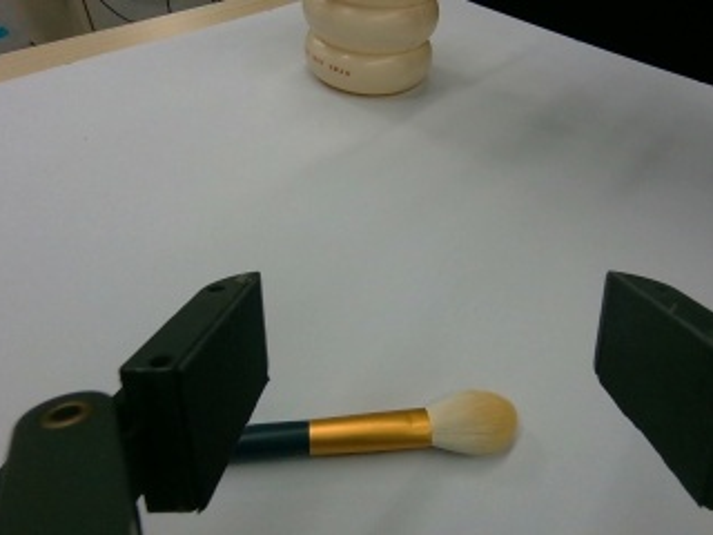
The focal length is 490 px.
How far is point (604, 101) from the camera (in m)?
0.42
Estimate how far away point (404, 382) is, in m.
0.21
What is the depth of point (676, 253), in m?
0.29
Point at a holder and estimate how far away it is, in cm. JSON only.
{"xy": [370, 43], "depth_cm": 34.3}
